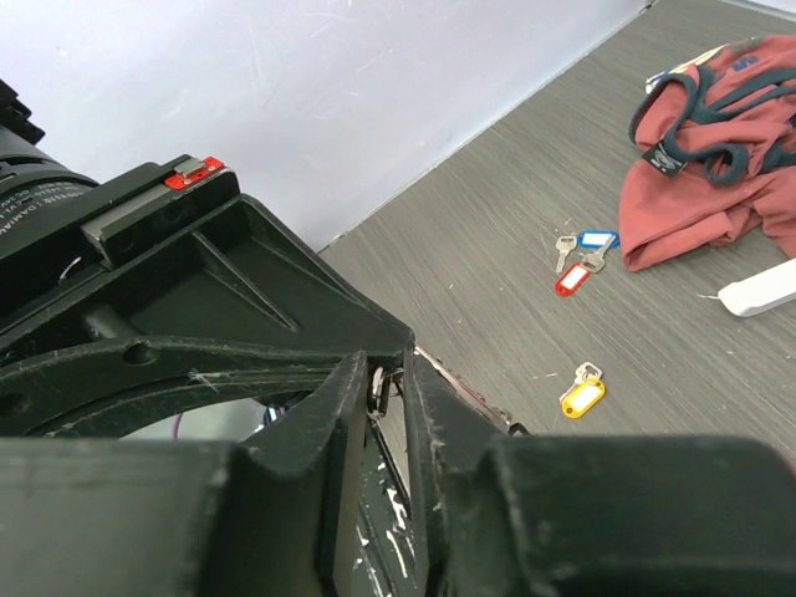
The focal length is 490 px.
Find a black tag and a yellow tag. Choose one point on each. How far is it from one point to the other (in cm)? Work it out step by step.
Black tag: at (656, 156), depth ≈ 50.2 cm
Yellow tag: at (587, 392), depth ≈ 48.9 cm
Gap across the image ≈ 25.4 cm
Depth gap = 50.2 - 48.9 = 1.3 cm
Straight-line distance = sqrt(gap across the image^2 + depth gap^2) = sqrt(25.4^2 + 1.3^2) = 25.4 cm
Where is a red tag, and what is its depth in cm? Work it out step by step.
Position in the image: (576, 274)
Edges: (559, 294), (582, 268)
Apparent size = sqrt((582 - 559)^2 + (294 - 268)^2) = 35 px
Real size ≈ 4.1 cm
Distance = focal length * real size / apparent size = 490 * 4.1 / 35 = 57.4 cm
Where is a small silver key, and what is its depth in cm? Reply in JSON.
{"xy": [565, 245], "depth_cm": 59.1}
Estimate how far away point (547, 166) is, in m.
0.67
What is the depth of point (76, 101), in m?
0.60
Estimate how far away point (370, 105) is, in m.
0.74
